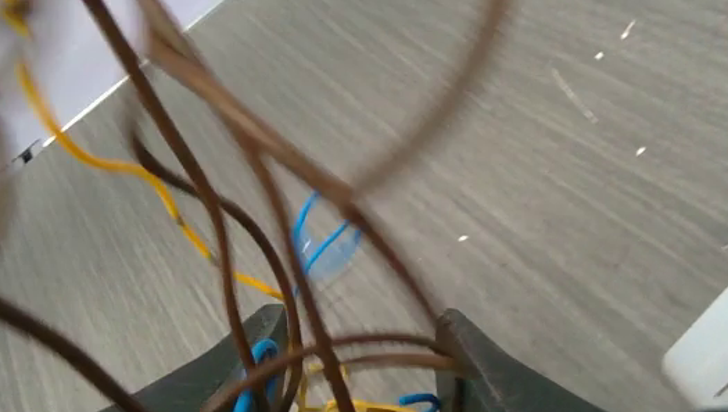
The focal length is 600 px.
distance from camera to the spot at pixel [332, 147]?
0.290 m
What is the depth separation between the spot at pixel [574, 147] and the spot at pixel [68, 233], the farther of the two?
0.099 m
Is the spot at pixel [409, 230] less than 0.16 m away from where the picture was taken? Yes or no?
no
Measure how far the spot at pixel [68, 233] and the spot at pixel [321, 13] are from each other.
0.192 m
how far the spot at pixel [574, 181] from the spot at pixel [574, 147]
0.016 m
What's the camera depth reading for the spot at pixel [321, 13]?
0.362 m
Give an estimate of the distance between the spot at pixel [46, 207] and the spot at pixel [332, 147].
0.189 m
From the camera's point of view, is the spot at pixel [574, 181] more than 0.1 m away? Yes or no?
yes
